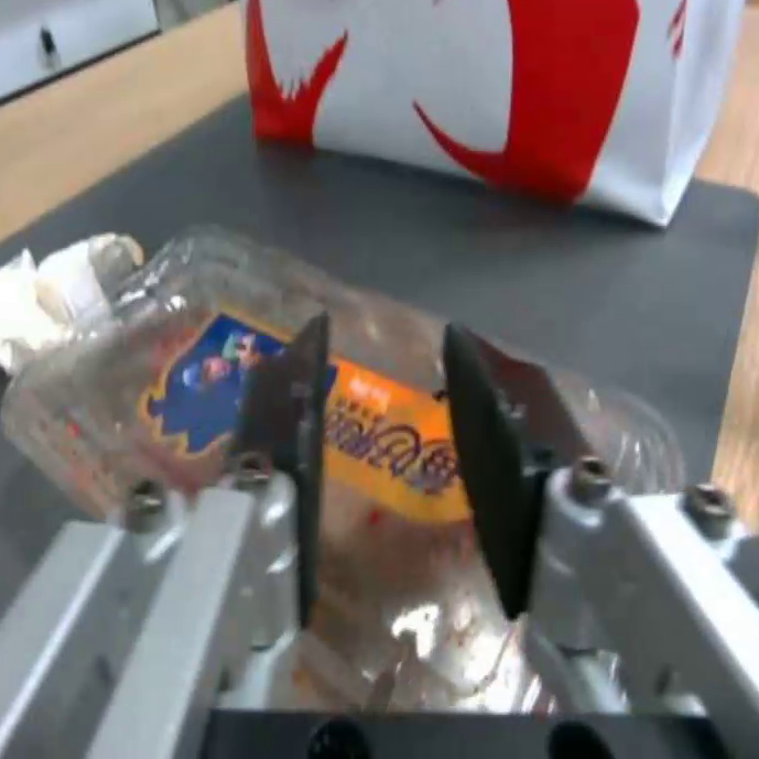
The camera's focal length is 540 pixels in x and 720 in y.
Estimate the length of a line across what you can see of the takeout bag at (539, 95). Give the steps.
True size: about 29.1 cm
Opposite edges: (251, 95), (722, 95)
Apparent size = 722 - 251 = 471 px
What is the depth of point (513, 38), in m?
0.249
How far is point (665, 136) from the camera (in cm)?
25.0
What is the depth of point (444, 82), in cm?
27.9
